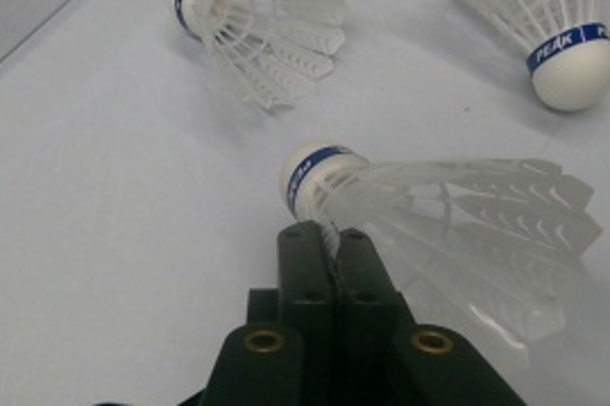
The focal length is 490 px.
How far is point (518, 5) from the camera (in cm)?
17.2
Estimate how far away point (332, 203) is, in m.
0.130
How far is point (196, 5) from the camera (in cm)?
20.7
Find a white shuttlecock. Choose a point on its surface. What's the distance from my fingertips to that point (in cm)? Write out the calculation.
Where the fingertips would meet: at (319, 280), depth: about 11.2 cm
White shuttlecock: at (266, 21), depth: about 22.8 cm
Forward = object depth - fingertip depth = 22.8 - 11.2 = 11.6 cm
Right of the fingertips: about -1.5 cm
Down from the fingertips: about -11.3 cm
Distance = sqrt(forward^2 + right^2 + down^2) = sqrt(11.6^2 + (-1.5)^2 + (-11.3)^2) = 16.3 cm
